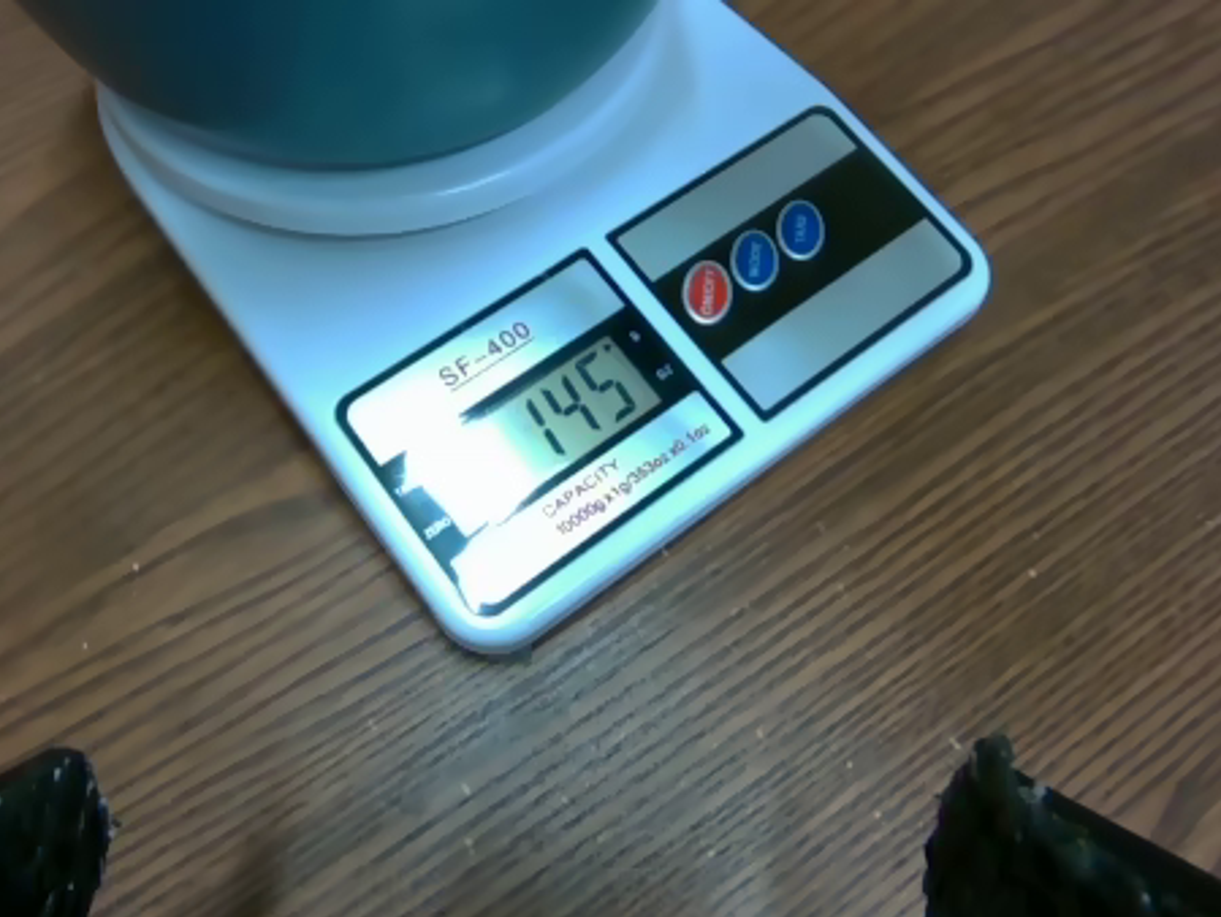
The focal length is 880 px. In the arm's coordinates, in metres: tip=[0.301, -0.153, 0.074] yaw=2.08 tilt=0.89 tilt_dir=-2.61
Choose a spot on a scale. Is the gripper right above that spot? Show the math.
Scale: pixel (565, 316)
Where the gripper would land: (542, 843)
Error right in the picture ≈ 0.005 m
Error up in the picture ≈ 0.106 m
Picture right, in the arm's axes = (cos(yaw), sin(yaw)) = (cos(2.08), sin(2.08)) = (-0.487, 0.873)
Picture up, in the arm's axes = (-sin(yaw), cos(yaw)) = (-0.873, -0.487)
Move = error right × picture right + error up × picture up = 0.005 × (-0.487, 0.873) + 0.106 × (-0.873, -0.487) = (-0.095, -0.047) m
New position = tip + move = (0.301, -0.153) + (-0.095, -0.047) = (0.206, -0.200) m
Length of the move = √((-0.095)² + (-0.047)²) = 0.106 m
Lined up (within 0.02 m)? 0.106 ≥ 0.02, so no
